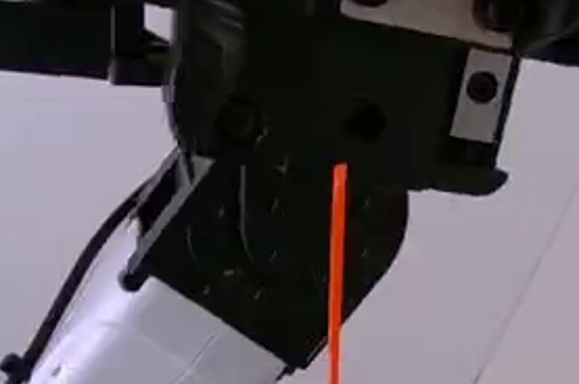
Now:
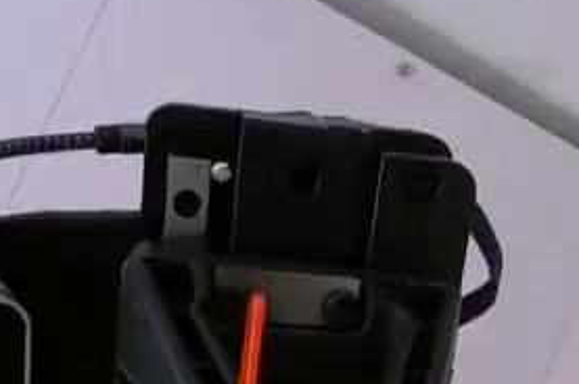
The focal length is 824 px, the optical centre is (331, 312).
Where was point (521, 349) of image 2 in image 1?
[532, 203]
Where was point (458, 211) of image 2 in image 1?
moved
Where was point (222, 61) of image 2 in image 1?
out of view
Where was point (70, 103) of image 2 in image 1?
out of view
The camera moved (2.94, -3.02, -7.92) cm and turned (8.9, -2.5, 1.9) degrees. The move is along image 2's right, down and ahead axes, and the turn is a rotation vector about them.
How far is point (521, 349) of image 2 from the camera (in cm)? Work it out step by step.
In image 1: (532, 203)
Lens distortion: small
Corrected for the turn = (532, 203) rotated by (-8.9, 2.5, -1.9) degrees = (567, 324)
Shift in x = 567 − 521 = 46 px
Pixels from centre = 567 − 331 = 236 px
Depth = (focal length × move right − pixels from centre × move ahead) / shift = (824 × 2.94 − 236 × (-7.92)) / 46 = (2422.56 − (-1869.12)) / 46 = 4291.68 / 46 = 93.3 cm
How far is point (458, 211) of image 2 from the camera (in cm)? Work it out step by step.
In image 1: it moved, so can't triangulate
Estimated depth ≈ 16.5 cm
